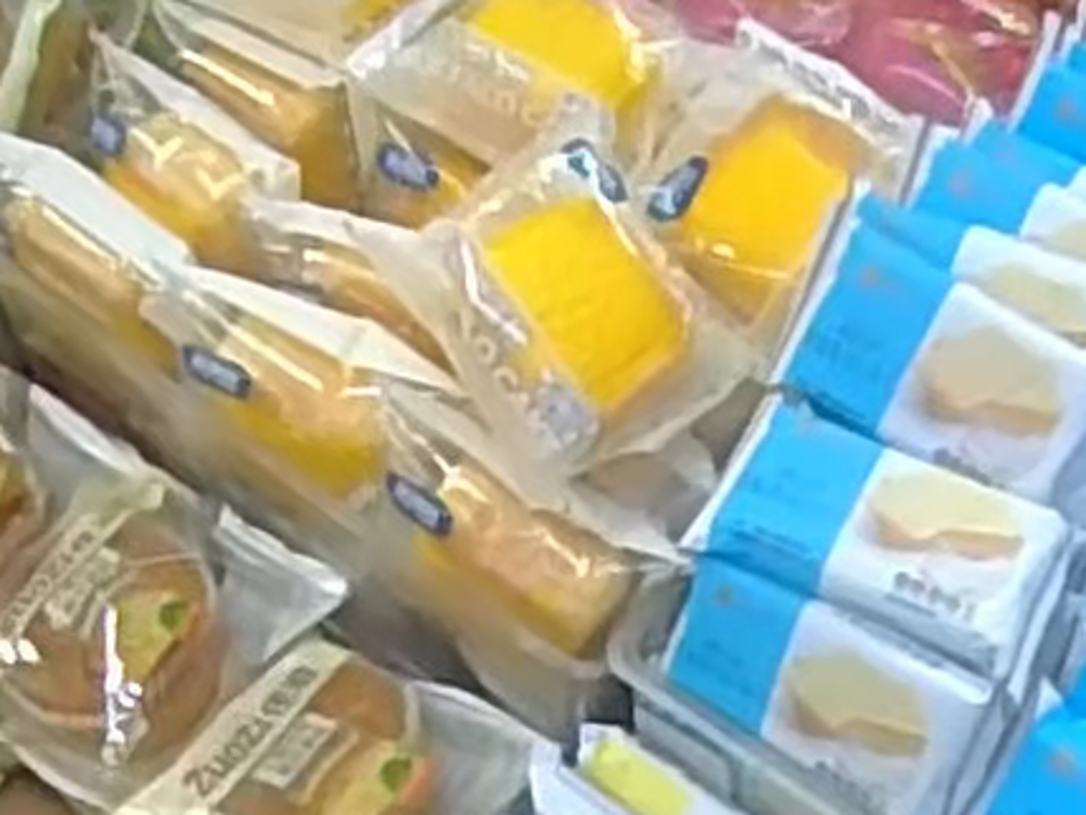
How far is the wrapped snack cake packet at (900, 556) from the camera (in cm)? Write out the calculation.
Edges: (726, 469), (1044, 603)
Physical size ≈ 9.8 cm
Size in the image = √((1044 − 726)² + (603 − 469)²) = 345 px
Focal length ≈ 1790 px
Depth = focal length × physical size / size in the image = 1790 × 9.8 / 345 = 50.8 cm
